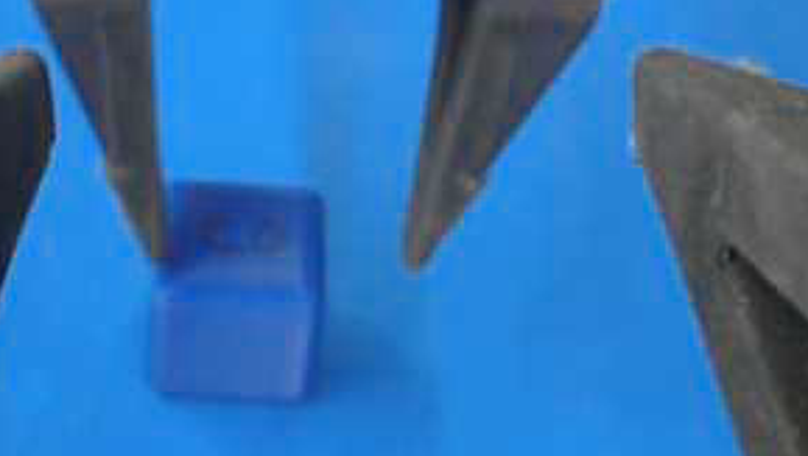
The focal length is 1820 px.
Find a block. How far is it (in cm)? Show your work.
Pixel: (241, 281)
Endpoints: (230, 399), (247, 185)
Apparent span = sqrt((247 - 230)**2 + (399 - 185)**2) = 215 px
Physical span ~ 5.2 cm
Distance from the camera = focal length * physical span / apparent span = 1820 * 5.2 / 215 = 44.0 cm
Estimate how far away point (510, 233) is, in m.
0.498
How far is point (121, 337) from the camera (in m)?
0.457
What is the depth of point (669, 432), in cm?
45.6
